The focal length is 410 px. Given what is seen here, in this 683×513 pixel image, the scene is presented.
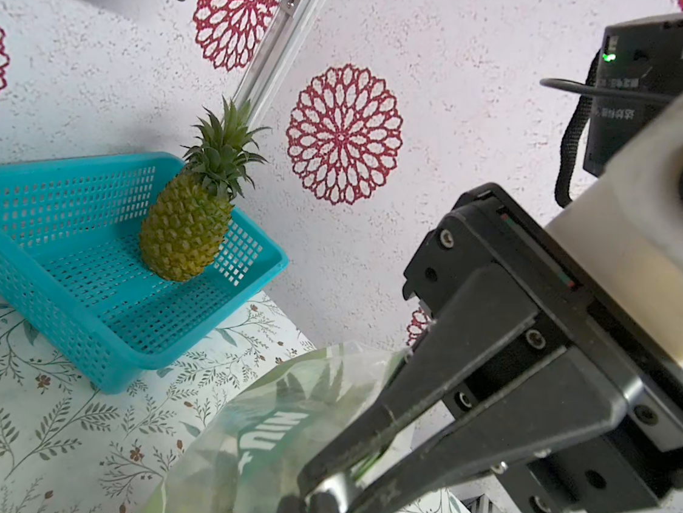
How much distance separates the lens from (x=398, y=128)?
66.2 cm

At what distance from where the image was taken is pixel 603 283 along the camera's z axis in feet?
0.41

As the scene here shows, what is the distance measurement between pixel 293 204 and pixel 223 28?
0.28 m

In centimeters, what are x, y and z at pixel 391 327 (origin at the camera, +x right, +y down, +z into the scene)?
(8.4, 12.0, 71.7)

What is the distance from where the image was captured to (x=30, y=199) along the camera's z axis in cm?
45.5

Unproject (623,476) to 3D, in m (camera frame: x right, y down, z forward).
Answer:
(0.075, 0.056, 0.111)

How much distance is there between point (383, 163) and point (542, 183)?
23.5 centimetres

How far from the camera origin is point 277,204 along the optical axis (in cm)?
77.6

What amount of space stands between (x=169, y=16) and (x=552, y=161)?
534 mm

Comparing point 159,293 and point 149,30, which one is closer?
point 149,30

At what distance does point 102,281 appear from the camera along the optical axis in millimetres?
527

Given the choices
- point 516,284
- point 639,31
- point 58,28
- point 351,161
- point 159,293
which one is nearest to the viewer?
point 516,284

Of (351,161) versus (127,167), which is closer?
(127,167)

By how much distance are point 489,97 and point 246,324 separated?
18.72 inches

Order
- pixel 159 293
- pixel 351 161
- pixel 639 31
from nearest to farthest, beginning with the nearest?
pixel 639 31 → pixel 159 293 → pixel 351 161

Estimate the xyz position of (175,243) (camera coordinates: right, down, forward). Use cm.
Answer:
(-24.0, -1.6, 57.2)

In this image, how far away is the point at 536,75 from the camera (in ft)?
1.90

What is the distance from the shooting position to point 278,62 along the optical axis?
0.69m

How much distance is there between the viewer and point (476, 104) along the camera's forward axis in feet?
2.01

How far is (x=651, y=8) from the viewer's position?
20.74 inches

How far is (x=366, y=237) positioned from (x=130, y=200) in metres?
0.38

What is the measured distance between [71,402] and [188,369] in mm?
138
